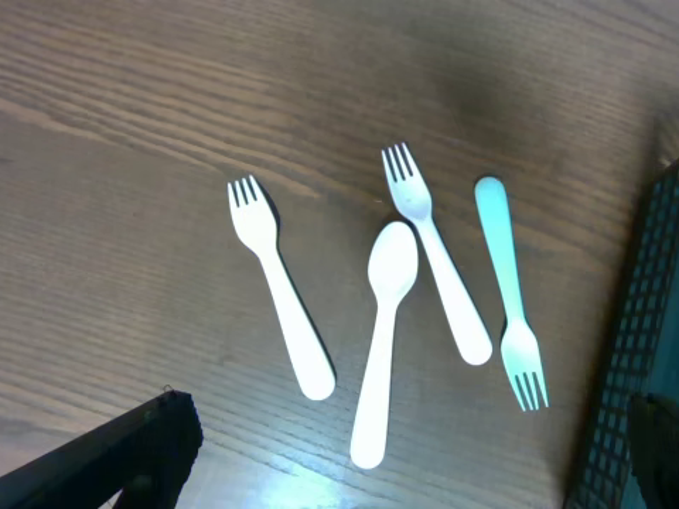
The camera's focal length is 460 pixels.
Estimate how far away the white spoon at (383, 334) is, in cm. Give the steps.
True size ~ 16.3 cm
Endpoints: (367, 469), (398, 222)
Apparent size = sqrt((398 - 367)**2 + (469 - 222)**2) = 249 px
Distance = focal length * true size / apparent size = 460 * 16.3 / 249 = 30.1 cm
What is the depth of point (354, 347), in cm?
30.7
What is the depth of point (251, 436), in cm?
29.4
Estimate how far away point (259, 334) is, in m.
0.304
